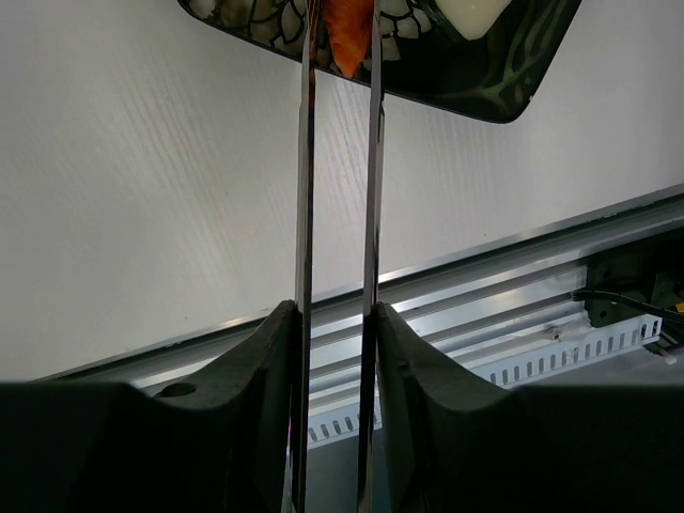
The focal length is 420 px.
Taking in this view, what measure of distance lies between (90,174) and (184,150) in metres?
0.055

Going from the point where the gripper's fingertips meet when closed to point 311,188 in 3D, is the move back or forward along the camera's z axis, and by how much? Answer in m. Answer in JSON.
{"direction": "forward", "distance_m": 0.107}

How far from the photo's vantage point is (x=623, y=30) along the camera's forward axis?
24.4 cm

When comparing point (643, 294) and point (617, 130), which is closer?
point (617, 130)

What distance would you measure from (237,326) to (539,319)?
0.790ft

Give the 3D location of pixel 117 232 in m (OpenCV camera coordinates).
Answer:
(-0.139, -0.017, 0.254)

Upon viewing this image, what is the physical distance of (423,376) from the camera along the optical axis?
0.269 feet

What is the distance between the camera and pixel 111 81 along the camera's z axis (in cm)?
21.6

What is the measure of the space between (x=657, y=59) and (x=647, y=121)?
0.123ft

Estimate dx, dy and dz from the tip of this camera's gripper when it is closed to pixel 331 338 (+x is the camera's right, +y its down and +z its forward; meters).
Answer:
(-0.007, 0.040, 0.169)

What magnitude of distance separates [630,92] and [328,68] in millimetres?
198

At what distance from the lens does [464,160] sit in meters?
0.267

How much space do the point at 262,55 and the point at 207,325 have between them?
0.181 m

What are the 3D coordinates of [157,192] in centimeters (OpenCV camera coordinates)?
(-11.1, -4.0, 24.6)

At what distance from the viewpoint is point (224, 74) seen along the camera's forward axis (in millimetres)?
222

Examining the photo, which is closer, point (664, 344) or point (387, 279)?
point (387, 279)

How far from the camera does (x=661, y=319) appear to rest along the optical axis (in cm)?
36.6

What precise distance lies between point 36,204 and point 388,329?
0.233 metres

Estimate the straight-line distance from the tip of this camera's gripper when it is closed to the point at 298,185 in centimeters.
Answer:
12.9

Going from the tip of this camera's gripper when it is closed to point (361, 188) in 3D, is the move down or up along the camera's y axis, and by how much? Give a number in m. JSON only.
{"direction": "up", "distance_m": 0.065}

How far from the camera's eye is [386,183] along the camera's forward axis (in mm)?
266

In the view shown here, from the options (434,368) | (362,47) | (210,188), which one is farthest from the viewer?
(210,188)

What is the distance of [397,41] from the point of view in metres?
0.218

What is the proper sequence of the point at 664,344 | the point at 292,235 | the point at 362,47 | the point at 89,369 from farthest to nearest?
the point at 664,344 → the point at 89,369 → the point at 292,235 → the point at 362,47

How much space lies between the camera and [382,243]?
285 mm

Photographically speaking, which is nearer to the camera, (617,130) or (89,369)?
(617,130)

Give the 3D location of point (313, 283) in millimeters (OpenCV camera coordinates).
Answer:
(-21, 16, 292)
